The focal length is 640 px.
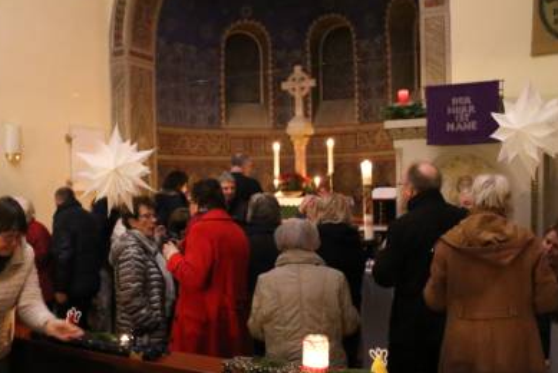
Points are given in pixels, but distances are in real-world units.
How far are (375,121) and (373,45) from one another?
1.44 metres

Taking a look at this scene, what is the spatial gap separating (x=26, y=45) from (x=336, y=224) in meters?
5.55

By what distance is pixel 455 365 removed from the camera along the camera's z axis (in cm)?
303

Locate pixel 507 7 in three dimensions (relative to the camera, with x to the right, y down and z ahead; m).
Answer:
(2.29, -1.80, 6.87)

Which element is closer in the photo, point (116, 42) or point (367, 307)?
point (367, 307)

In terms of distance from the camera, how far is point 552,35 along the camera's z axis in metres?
6.67

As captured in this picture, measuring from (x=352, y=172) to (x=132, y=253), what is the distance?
913cm

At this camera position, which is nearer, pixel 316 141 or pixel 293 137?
pixel 293 137

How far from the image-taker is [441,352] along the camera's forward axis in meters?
3.17

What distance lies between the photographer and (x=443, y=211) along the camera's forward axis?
3474 mm

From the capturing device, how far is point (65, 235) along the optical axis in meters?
4.84

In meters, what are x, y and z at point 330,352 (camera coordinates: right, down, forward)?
(0.25, 0.81, 3.10)

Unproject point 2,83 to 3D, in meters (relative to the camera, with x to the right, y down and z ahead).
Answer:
(-3.35, -1.25, 7.47)

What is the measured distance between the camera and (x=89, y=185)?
5207 mm

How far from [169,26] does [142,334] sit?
30.3 ft

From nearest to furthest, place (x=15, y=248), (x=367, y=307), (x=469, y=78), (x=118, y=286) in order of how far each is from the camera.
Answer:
(x=15, y=248) < (x=118, y=286) < (x=367, y=307) < (x=469, y=78)

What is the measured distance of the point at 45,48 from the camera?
319 inches

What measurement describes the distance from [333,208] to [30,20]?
5.66 m

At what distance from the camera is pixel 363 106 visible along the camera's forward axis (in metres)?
12.6

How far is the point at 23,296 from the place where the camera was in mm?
3066

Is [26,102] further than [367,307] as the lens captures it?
Yes

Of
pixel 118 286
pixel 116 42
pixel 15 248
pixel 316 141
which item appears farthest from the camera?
pixel 316 141

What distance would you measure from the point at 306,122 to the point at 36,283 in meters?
8.02
